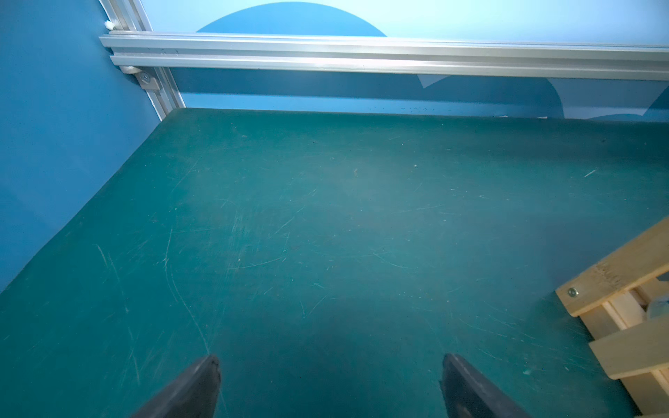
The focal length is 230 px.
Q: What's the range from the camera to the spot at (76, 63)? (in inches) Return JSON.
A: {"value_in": 10.6}
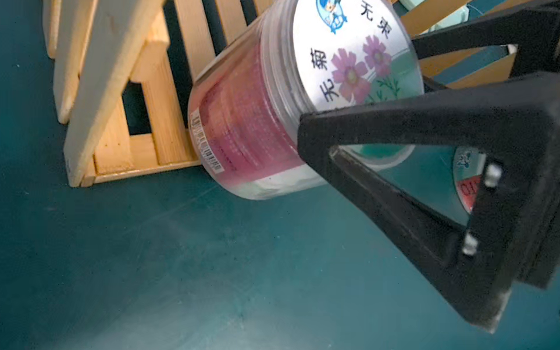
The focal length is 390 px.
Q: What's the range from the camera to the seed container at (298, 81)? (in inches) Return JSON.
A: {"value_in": 5.6}
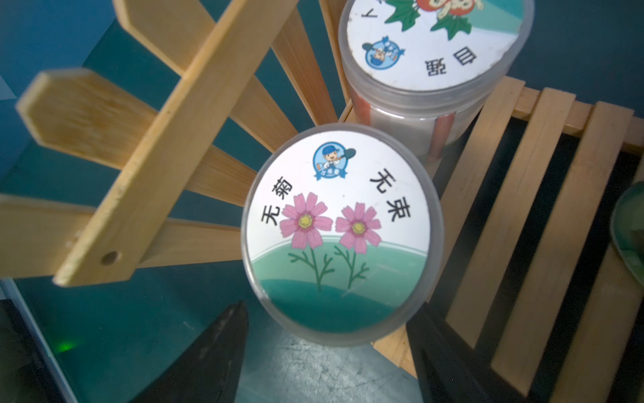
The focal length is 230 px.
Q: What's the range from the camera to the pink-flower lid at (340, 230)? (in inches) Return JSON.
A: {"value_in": 3.6}
